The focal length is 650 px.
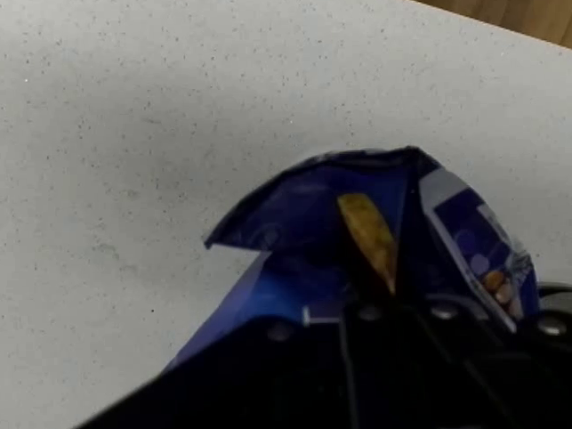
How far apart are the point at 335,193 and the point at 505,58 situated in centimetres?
51.0

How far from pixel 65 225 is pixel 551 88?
0.477 meters

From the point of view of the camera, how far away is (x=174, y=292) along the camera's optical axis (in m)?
0.634

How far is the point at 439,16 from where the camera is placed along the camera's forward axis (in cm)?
58.1

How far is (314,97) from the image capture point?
59.4 cm

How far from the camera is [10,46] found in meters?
0.518

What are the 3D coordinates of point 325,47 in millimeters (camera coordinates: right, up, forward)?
(34, 147, 577)

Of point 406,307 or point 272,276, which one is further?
point 272,276

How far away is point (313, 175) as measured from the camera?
16.7 centimetres

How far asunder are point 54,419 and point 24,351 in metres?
0.088

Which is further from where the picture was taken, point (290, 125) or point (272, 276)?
point (290, 125)

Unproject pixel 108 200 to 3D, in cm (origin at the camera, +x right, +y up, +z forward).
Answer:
(-16.3, 1.3, 58.7)

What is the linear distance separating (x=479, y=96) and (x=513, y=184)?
105 mm

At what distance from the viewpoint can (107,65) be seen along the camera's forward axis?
54.1 centimetres

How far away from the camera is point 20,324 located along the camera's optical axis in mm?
610

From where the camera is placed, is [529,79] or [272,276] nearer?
[272,276]

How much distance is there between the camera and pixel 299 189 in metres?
0.166

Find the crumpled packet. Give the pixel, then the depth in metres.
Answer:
(291, 284), 0.159 metres
